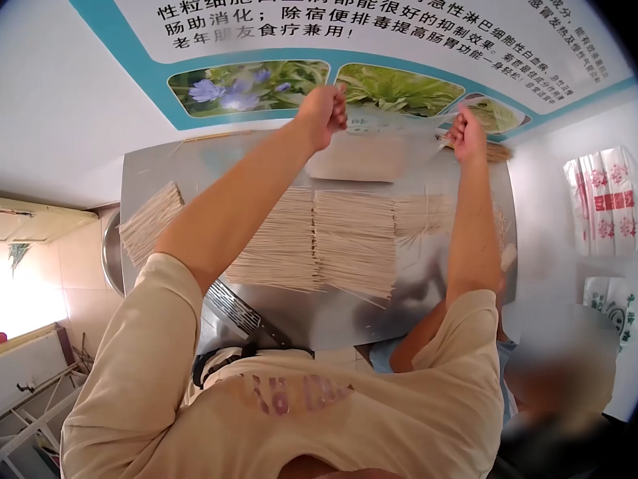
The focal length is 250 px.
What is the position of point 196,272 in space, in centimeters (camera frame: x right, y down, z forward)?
(-12.7, 3.4, 23.3)

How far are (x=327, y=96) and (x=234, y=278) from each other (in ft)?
1.789

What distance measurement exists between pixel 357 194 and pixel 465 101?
0.449 meters

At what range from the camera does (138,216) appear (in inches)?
24.00

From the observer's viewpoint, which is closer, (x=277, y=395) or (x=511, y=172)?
(x=277, y=395)

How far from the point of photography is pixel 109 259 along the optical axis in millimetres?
1096

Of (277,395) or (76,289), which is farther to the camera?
(76,289)

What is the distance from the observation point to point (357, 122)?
55.6 centimetres

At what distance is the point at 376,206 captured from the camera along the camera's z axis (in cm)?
74.1

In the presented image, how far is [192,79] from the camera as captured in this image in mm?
377

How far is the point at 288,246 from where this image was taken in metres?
0.683

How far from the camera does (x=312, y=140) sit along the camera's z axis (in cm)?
31.8

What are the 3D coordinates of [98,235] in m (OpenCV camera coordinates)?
(-1.471, -0.031, 1.150)

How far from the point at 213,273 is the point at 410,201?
679 millimetres

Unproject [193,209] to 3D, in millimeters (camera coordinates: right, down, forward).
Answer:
(-133, -33, 237)

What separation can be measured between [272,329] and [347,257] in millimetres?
307

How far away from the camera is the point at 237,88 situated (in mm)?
453

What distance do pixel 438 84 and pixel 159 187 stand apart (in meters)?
0.854

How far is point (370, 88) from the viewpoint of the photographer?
1.638 feet

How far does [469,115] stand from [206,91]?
1.857 ft
